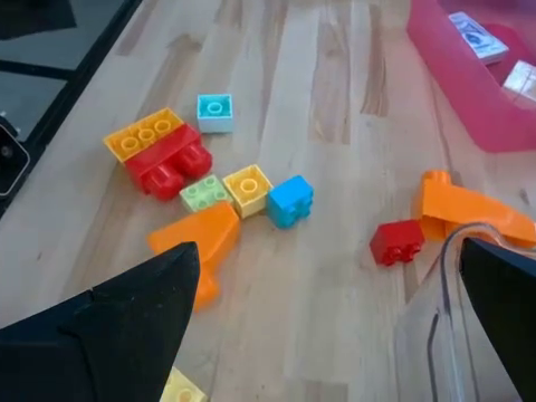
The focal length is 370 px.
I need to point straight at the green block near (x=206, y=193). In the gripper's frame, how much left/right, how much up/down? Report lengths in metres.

left by 0.089 m / down by 0.042 m

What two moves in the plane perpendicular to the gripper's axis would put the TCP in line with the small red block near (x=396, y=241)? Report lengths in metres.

right by 0.058 m / down by 0.069 m

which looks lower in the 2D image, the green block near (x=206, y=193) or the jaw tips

the jaw tips

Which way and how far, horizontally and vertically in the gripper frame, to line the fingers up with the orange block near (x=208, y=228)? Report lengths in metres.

left by 0.080 m / down by 0.055 m

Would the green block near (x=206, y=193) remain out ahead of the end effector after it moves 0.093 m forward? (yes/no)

yes

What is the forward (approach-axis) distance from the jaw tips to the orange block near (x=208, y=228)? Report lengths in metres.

about 0.141 m

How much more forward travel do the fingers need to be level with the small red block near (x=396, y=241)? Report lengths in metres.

about 0.147 m

